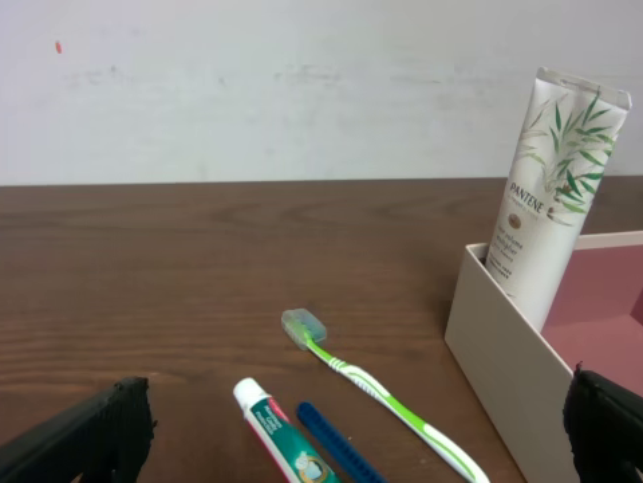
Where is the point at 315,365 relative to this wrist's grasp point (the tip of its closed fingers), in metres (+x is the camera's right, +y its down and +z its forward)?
(-0.010, 0.059, 0.233)

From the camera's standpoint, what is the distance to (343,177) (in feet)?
2.076

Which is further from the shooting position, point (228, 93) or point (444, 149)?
point (444, 149)

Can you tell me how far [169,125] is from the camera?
0.569 metres

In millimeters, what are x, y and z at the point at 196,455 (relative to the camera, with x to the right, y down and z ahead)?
(-75, 128, 265)

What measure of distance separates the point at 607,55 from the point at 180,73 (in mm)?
573

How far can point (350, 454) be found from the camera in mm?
257

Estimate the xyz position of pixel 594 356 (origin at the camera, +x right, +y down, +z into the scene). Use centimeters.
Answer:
(22.0, 9.2, 33.4)

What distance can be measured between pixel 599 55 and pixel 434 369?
0.529 metres

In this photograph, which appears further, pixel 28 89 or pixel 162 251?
pixel 28 89

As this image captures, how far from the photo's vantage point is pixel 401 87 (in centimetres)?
57.3

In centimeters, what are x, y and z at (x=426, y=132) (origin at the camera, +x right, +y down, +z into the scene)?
(14.9, -15.5, 60.9)

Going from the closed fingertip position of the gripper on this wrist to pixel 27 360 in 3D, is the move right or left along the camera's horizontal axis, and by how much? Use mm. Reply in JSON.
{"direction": "left", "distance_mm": 220}

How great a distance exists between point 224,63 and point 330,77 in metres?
0.131

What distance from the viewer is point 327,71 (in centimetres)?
55.3

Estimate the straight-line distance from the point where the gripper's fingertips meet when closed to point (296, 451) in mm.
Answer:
173

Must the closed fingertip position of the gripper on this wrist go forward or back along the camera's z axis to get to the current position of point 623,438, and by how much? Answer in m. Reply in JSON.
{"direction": "back", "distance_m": 0.024}

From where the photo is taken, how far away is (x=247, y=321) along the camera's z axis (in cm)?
37.0

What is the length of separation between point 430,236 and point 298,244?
0.154 metres

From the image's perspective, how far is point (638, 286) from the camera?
0.359 meters

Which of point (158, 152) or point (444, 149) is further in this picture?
point (444, 149)

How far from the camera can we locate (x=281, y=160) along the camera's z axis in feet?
1.995

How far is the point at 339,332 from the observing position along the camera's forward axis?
359 mm

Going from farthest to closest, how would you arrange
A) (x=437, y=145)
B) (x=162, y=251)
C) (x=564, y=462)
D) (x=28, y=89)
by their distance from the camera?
(x=437, y=145)
(x=28, y=89)
(x=162, y=251)
(x=564, y=462)

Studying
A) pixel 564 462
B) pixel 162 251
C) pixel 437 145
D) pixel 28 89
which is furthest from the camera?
pixel 437 145

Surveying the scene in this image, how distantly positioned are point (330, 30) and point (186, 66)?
0.585ft

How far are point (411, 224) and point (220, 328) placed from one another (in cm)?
26.6
